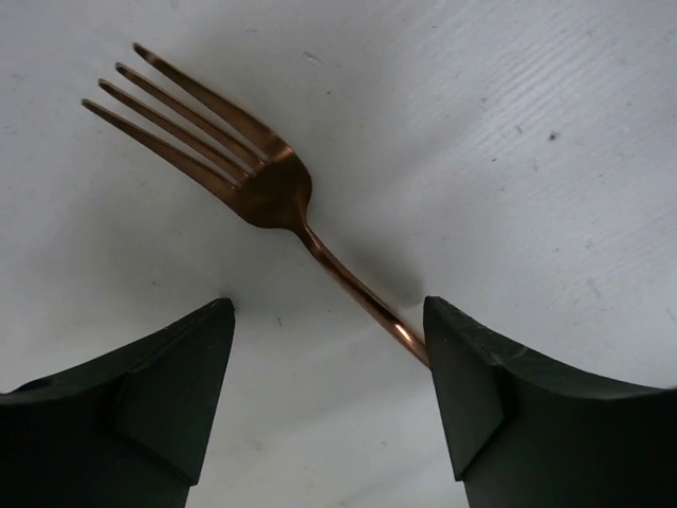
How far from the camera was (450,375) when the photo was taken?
4.43 inches

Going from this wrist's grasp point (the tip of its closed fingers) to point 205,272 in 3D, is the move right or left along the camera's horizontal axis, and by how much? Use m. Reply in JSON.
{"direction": "left", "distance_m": 0.040}

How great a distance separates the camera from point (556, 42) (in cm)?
10.5

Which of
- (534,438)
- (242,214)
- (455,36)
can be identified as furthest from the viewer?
(242,214)

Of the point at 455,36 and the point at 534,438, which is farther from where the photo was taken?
the point at 455,36

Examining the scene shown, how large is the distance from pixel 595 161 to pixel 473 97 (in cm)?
4.6

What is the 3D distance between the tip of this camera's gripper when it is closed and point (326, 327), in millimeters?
14

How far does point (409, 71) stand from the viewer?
0.107 m

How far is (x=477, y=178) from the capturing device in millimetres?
126

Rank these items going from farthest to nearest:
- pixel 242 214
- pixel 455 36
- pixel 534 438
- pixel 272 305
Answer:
pixel 272 305
pixel 242 214
pixel 455 36
pixel 534 438

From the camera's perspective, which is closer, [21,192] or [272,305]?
[21,192]

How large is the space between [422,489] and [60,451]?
23.2 centimetres

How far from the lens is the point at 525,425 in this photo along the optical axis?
0.218 feet

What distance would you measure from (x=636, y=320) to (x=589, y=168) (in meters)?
0.082

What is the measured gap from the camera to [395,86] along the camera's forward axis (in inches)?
4.28

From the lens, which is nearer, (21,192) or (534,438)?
(534,438)

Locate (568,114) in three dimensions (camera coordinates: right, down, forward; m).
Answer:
(0.064, -0.041, 0.116)

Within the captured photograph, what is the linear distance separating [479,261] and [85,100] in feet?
0.421

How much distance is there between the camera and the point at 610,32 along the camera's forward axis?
0.105m

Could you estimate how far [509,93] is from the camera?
0.112 metres

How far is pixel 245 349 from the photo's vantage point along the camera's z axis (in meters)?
0.164

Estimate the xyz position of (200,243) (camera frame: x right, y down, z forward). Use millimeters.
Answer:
(-46, -5, 134)

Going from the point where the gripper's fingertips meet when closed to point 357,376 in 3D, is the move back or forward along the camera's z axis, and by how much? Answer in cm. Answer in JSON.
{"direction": "forward", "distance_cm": 2.9}

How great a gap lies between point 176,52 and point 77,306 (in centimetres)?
9.7

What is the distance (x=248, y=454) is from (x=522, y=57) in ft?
0.674

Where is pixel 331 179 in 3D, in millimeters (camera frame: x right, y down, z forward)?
(-3, -24, 123)

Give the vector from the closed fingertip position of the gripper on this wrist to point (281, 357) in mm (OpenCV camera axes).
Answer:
(-18, 23, 18)
